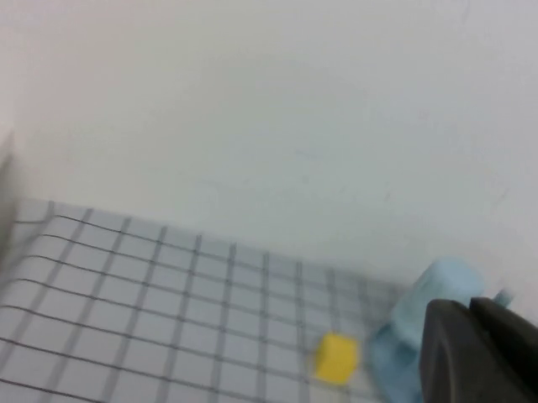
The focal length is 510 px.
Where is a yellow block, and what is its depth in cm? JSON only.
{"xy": [337, 352], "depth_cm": 55.9}
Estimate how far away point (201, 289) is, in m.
0.620
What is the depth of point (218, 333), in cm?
57.0
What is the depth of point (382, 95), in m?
0.600
